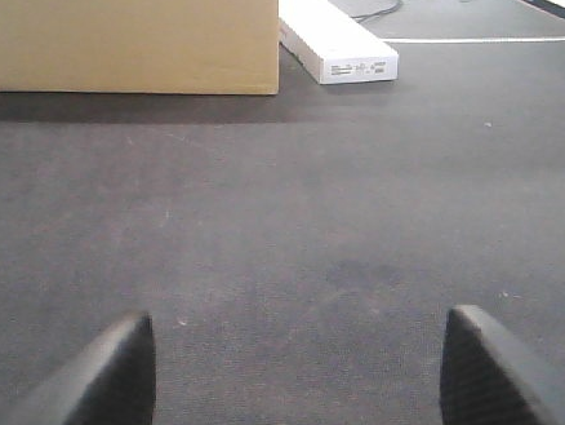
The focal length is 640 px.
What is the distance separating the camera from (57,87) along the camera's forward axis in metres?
0.962

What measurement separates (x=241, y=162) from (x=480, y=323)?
0.680 m

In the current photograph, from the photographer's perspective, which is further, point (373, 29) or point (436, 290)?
point (373, 29)

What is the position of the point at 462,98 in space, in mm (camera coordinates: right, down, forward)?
(286, -181, 1001)

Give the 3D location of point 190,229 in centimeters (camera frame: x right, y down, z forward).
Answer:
(-9.1, 1.7, 63.7)

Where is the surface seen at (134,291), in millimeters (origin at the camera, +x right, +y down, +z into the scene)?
(-125, 66, 546)

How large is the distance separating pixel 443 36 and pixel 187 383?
1.106m

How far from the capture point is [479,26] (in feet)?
4.746

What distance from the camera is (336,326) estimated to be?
0.510 metres

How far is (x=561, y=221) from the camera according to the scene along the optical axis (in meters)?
0.663

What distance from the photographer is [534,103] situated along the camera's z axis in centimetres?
98.9

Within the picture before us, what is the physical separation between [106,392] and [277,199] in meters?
0.605

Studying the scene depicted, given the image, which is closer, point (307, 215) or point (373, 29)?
point (307, 215)

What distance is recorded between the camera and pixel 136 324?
0.111m

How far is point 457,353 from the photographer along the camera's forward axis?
110 mm

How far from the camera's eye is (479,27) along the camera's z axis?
1.433 meters

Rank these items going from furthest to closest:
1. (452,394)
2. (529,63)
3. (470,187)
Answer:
(529,63), (470,187), (452,394)

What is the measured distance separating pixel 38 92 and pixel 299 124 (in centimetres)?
40.5

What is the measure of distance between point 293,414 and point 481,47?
1.048 meters

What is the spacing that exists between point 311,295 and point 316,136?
0.358m

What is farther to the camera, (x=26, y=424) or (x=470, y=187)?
(x=470, y=187)

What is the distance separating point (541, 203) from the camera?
698 millimetres

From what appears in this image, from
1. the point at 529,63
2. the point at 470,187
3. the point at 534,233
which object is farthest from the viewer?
the point at 529,63
